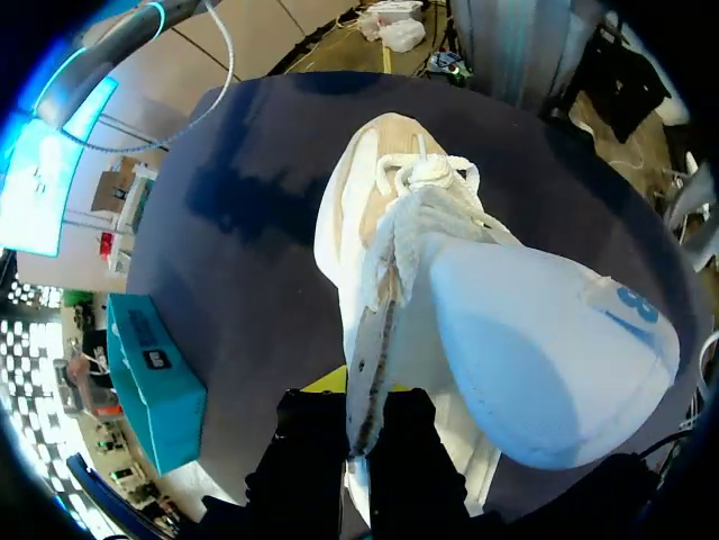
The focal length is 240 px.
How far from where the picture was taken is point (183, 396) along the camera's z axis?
0.992 ft

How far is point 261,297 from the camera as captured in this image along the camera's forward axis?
31.4 centimetres

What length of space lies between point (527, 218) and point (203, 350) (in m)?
0.54

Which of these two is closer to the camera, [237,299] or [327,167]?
[327,167]

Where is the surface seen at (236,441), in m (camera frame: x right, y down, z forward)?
(-0.228, 0.313, 0.324)

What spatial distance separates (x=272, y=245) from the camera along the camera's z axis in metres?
0.32

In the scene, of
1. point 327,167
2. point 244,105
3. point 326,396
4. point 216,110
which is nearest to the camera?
point 326,396

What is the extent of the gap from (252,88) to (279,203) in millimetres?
387

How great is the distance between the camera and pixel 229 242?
0.35m

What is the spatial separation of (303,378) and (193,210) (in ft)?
1.35

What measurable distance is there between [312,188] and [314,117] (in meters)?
0.14

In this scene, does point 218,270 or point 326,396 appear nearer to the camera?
point 326,396

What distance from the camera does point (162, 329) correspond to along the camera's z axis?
1.349 feet

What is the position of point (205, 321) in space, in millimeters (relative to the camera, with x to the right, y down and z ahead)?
(-276, 83, 362)

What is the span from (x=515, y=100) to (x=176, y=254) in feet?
3.04

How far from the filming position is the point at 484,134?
22.5cm

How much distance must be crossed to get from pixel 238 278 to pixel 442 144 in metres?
0.34

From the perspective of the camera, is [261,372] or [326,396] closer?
[326,396]

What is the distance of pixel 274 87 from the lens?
0.37m

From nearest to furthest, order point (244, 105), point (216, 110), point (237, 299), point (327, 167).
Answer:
1. point (327, 167)
2. point (237, 299)
3. point (244, 105)
4. point (216, 110)

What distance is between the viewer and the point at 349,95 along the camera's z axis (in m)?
0.30

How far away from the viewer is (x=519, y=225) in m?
0.21

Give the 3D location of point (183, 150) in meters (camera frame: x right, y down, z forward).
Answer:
(-0.511, -0.369, 0.486)
